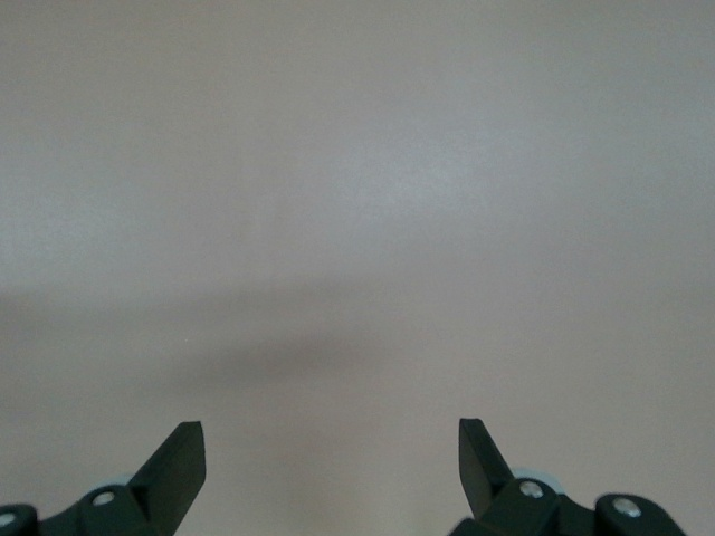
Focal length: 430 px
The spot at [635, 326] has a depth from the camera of 61.4 centimetres.
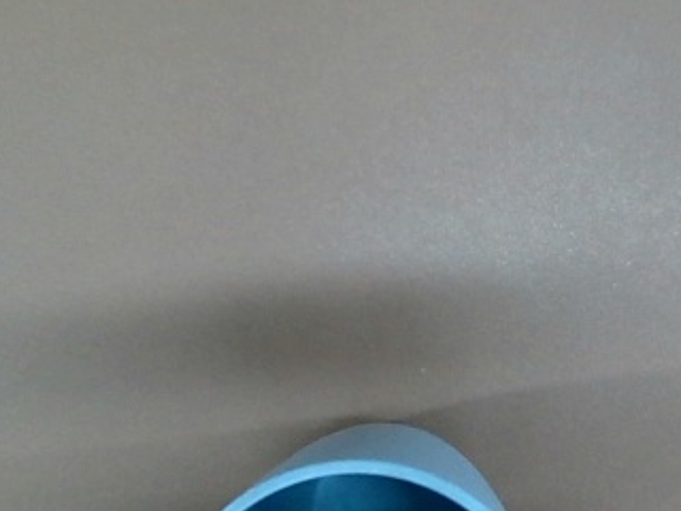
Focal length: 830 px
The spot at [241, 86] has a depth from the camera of 27.5 centimetres.
